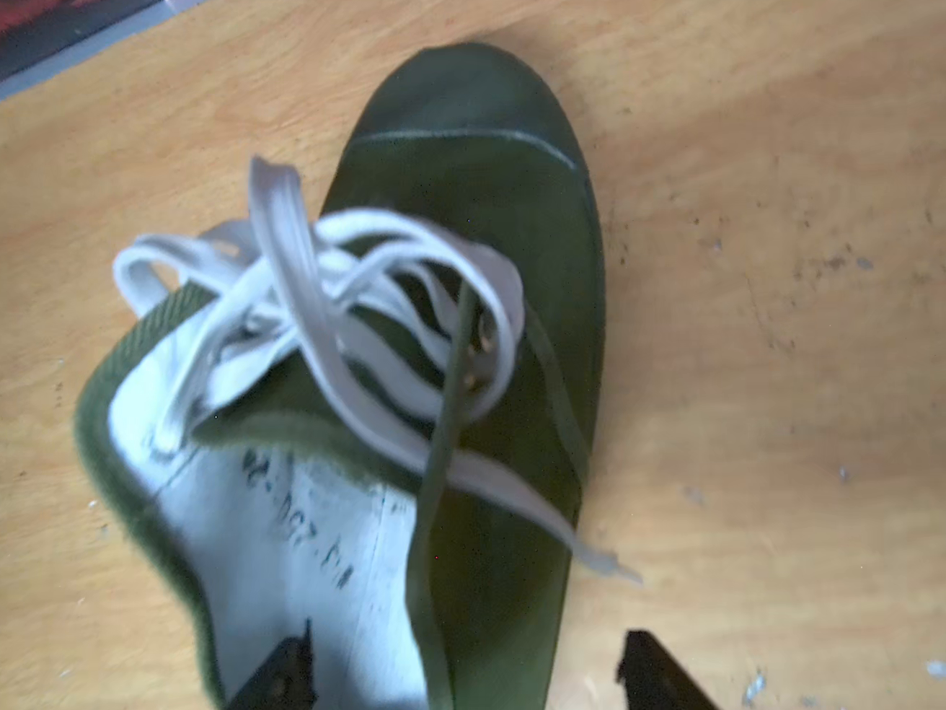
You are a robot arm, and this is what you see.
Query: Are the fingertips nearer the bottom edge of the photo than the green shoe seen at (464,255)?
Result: Yes
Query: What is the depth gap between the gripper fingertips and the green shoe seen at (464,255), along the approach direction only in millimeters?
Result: 38 millimeters
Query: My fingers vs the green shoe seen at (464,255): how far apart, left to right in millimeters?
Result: Right: 2 millimeters
